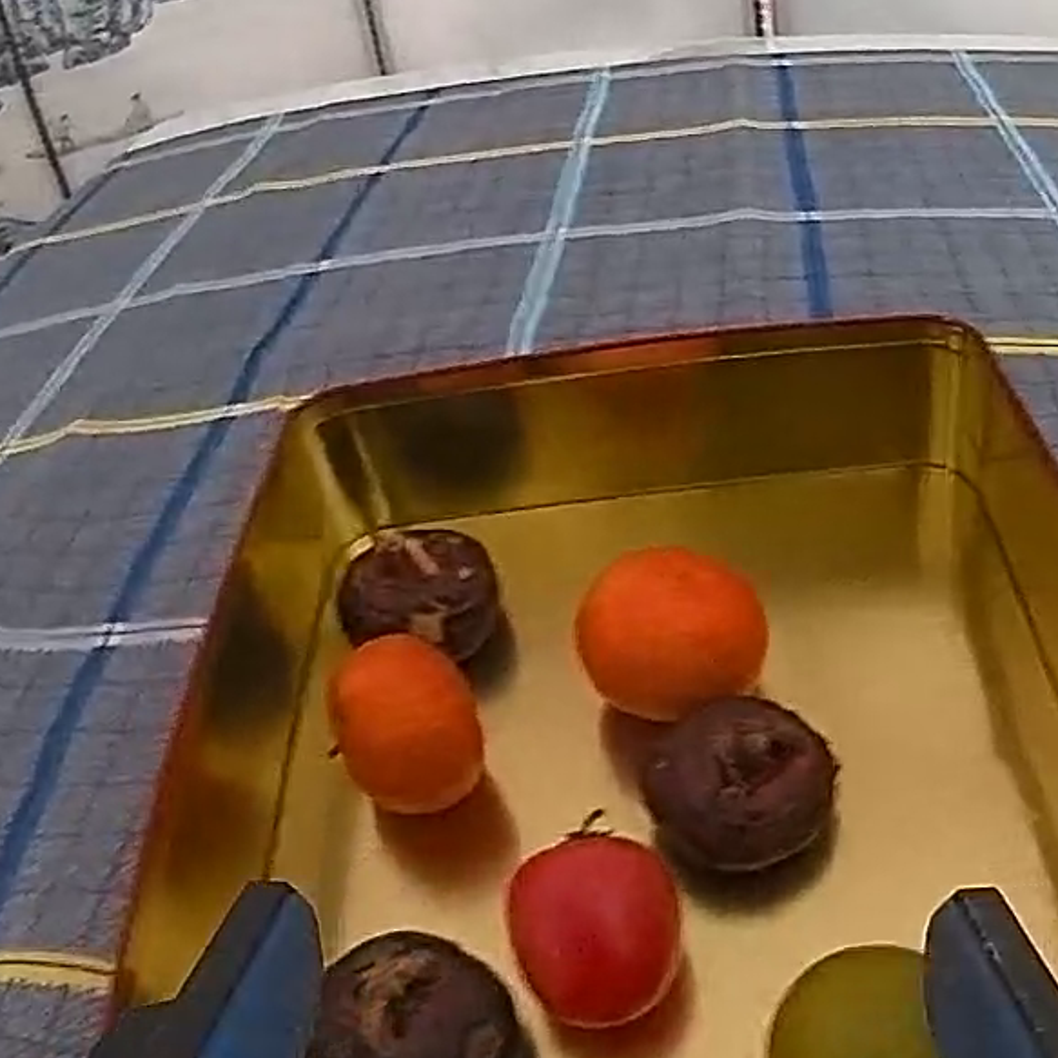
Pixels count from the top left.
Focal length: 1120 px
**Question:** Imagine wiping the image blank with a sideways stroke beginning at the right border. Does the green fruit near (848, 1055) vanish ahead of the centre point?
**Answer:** yes

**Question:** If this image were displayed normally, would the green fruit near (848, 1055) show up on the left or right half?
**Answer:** right

